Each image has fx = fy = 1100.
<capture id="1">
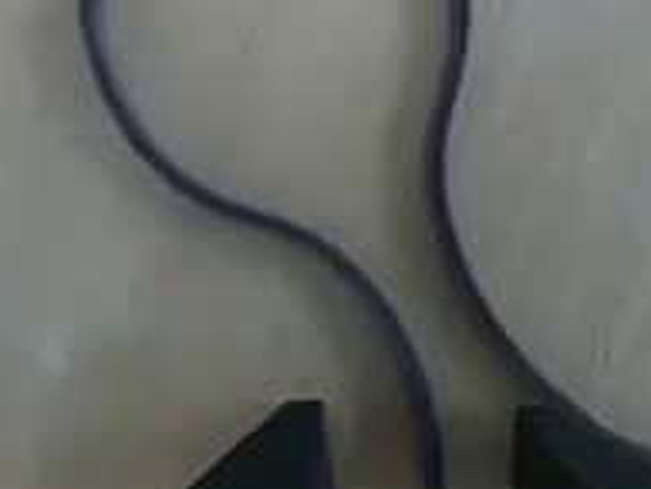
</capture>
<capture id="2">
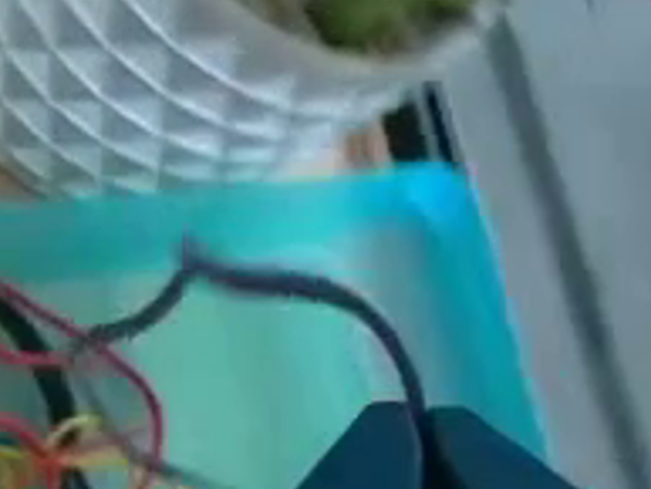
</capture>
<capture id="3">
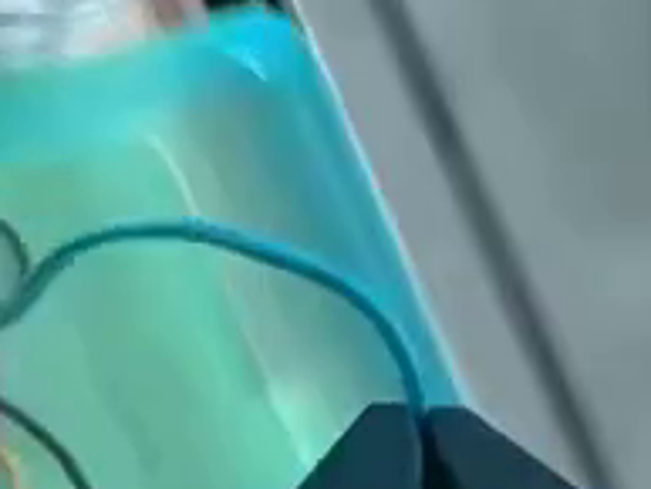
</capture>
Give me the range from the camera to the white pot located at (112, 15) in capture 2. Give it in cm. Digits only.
25.4
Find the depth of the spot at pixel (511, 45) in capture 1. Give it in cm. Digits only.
10.1
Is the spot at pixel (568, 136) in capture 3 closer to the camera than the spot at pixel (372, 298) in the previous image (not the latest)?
No
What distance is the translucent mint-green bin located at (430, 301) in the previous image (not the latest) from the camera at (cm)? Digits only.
38.3
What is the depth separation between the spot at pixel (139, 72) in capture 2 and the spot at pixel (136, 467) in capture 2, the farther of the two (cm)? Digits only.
4.4
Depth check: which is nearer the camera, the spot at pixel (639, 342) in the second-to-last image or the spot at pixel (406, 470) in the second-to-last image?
spot at pixel (406, 470) in the second-to-last image
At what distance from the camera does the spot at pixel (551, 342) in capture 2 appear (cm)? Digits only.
172.3
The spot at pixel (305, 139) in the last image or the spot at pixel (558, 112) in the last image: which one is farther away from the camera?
spot at pixel (558, 112) in the last image
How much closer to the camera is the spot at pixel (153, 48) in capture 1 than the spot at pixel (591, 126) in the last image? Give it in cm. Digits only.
195.3
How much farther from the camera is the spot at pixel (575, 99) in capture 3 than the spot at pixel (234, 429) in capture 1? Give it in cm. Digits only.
194.2
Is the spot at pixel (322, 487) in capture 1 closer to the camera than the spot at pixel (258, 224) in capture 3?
Yes
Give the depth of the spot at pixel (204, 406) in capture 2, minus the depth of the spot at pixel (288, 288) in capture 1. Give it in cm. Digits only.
25.0
